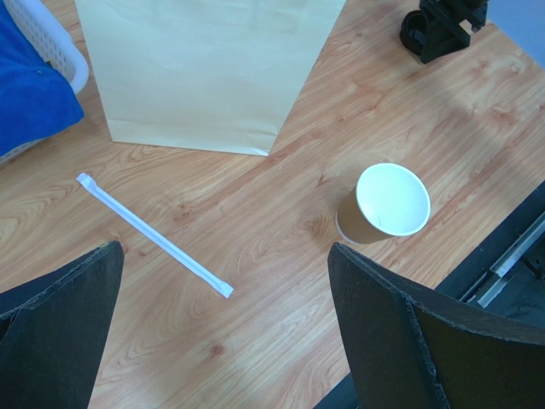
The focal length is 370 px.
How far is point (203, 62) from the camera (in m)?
0.34
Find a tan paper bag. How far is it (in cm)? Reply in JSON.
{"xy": [202, 63], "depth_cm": 34.2}
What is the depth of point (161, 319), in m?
0.42
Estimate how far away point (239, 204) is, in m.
0.48
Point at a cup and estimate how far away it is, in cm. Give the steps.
Position in the image: (384, 209)
Endpoints: (373, 165), (388, 238)
Size in pixels = √((388 - 373)² + (238 - 165)²) = 75 px
True size ≈ 8.8 cm
Distance from the camera = focal length · true size / size in pixels = 370 · 8.8 / 75 = 43.4 cm
